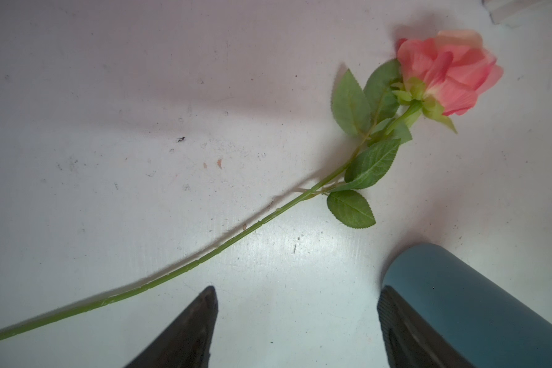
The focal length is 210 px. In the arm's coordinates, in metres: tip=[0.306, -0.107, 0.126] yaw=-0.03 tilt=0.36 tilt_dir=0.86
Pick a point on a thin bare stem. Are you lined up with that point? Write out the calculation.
Thin bare stem: pixel (205, 258)
Going straight down, the gripper lands at: (271, 214)
Error right in the picture ≈ -0.063 m
Error up in the picture ≈ -0.037 m
Picture right, in the arm's axes = (cos(yaw), sin(yaw)) = (cos(-0.03), sin(-0.03)) = (1.000, -0.030)
Picture up, in the arm's axes = (-sin(yaw), cos(yaw)) = (0.030, 1.000)
Move = error right × picture right + error up × picture up = -0.063 × (1.000, -0.030) + (-0.037) × (0.030, 1.000) = (-0.064, -0.035) m
Target = tip + move = (0.306, -0.107) + (-0.064, -0.035) = (0.242, -0.142) m
Distance to move = √((-0.064)² + (-0.035)²) = 0.073 m
Lined up (within 0.02 m)? 0.073 ≥ 0.02, so no
